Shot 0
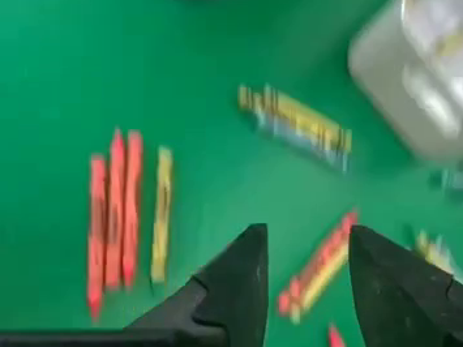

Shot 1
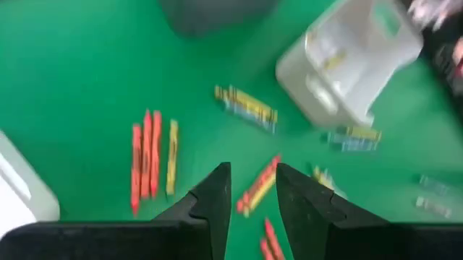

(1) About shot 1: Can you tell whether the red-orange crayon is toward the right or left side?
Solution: left
